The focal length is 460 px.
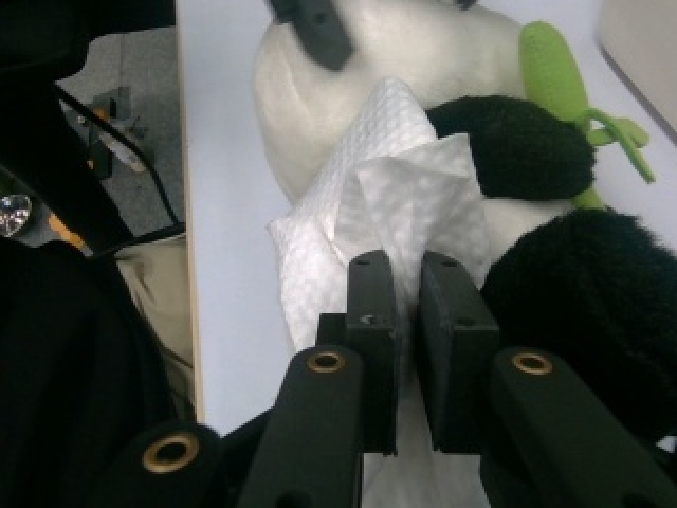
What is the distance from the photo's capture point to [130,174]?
1.274m

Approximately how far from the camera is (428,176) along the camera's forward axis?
97 mm

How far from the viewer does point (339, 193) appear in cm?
11.7

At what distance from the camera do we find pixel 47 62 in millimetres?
356

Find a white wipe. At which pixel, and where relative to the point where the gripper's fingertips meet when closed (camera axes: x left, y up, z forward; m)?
(383, 200), offset (0.003, 0.018, -0.012)

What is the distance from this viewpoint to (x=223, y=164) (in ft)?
1.057

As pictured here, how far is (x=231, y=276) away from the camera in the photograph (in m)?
0.281

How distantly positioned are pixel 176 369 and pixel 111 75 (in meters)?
1.417

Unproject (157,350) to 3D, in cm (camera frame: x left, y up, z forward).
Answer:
(14.5, -7.7, 37.4)

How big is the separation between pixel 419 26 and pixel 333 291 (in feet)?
0.369

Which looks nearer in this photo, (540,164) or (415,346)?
(415,346)

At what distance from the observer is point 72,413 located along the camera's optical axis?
0.317 metres

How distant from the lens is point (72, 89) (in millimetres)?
1494

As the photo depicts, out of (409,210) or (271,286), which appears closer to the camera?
(409,210)

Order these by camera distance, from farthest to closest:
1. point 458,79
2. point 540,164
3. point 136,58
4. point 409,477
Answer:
1. point 136,58
2. point 458,79
3. point 540,164
4. point 409,477

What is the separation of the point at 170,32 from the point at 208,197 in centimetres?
146.7

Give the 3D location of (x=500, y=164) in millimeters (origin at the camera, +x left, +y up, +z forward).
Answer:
(-51, 28, 142)

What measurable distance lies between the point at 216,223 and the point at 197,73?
146mm
